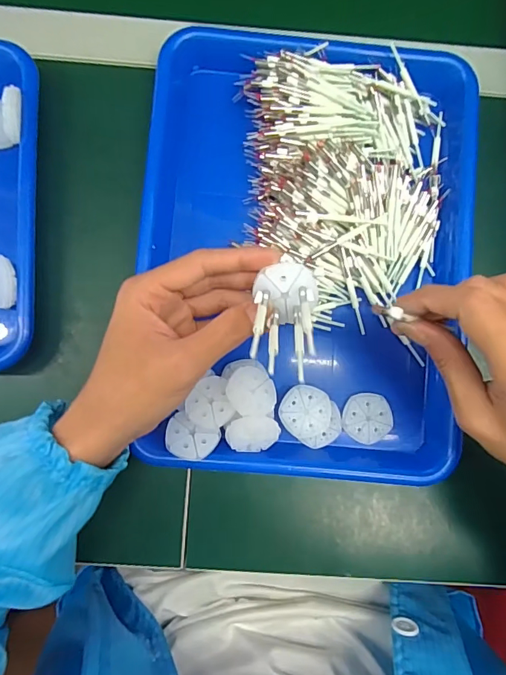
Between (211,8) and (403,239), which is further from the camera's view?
(211,8)

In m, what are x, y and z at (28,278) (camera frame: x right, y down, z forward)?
(-0.165, -0.044, 0.323)

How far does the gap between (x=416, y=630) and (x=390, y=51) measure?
0.447 metres

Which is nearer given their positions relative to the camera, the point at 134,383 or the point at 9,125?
the point at 134,383

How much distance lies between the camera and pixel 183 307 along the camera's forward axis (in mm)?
278

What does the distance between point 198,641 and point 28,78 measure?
465 mm

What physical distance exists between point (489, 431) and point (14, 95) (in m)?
0.382

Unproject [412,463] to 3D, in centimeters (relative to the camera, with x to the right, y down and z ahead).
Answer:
(12.0, 9.6, 33.3)

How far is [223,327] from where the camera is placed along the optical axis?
245 millimetres

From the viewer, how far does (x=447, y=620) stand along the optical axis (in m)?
0.378

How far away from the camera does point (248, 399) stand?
1.030ft

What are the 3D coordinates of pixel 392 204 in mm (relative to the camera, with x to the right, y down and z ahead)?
(106, -101, 335)

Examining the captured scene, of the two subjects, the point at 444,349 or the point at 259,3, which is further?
the point at 259,3

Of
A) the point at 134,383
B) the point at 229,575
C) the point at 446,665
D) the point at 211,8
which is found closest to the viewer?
the point at 134,383

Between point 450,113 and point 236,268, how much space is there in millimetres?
244

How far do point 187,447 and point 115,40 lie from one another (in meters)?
0.370

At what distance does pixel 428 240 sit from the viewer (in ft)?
1.141

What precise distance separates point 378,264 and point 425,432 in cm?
13.5

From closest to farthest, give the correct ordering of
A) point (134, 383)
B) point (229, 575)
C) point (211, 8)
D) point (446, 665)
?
point (134, 383)
point (446, 665)
point (229, 575)
point (211, 8)

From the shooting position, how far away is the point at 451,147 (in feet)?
1.185

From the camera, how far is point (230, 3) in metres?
1.145

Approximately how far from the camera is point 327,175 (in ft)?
1.039

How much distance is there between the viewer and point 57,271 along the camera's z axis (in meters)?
0.351
